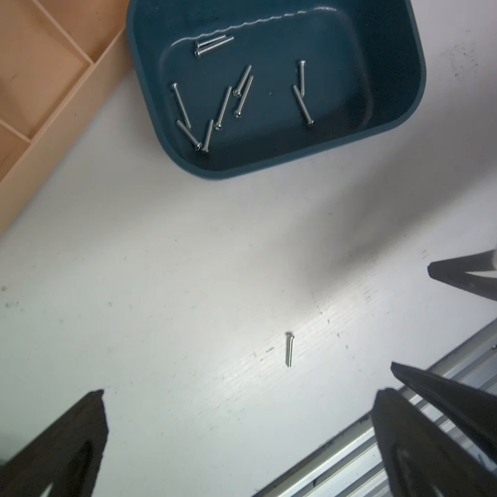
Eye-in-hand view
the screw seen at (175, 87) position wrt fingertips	Left 0.068 metres, up 0.094 metres and forward 0.251 metres
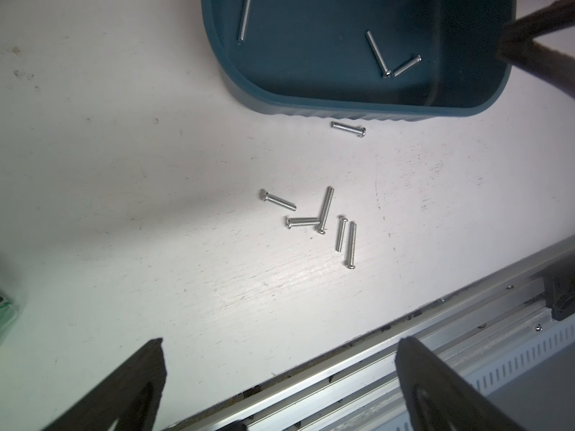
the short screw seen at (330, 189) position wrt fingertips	Right 0.044 metres, up 0.001 metres and forward 0.157 metres
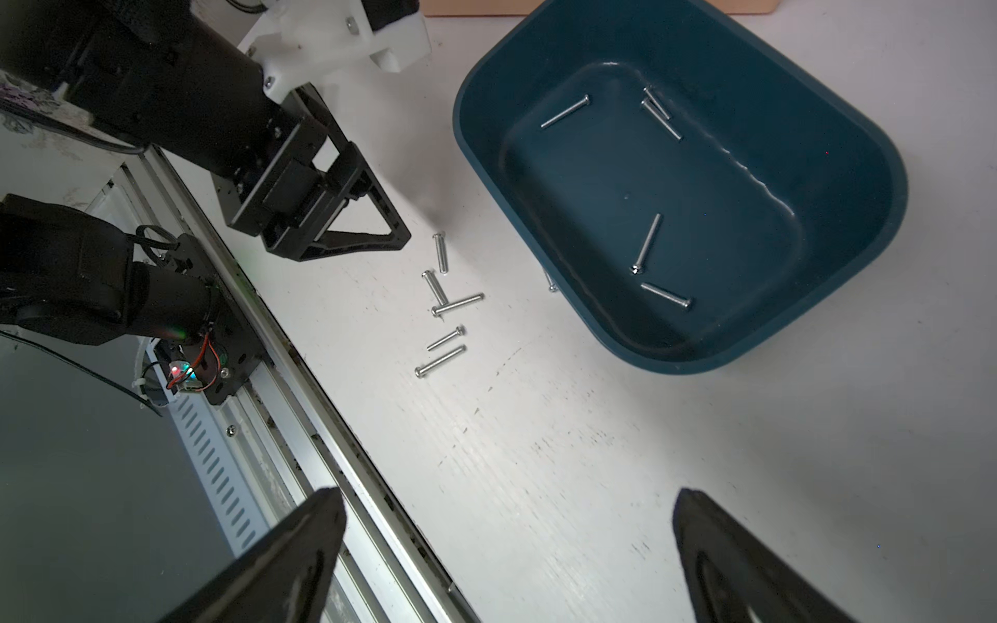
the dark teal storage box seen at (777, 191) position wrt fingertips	Right 0.182 metres, up 0.050 metres and forward 0.180 metres
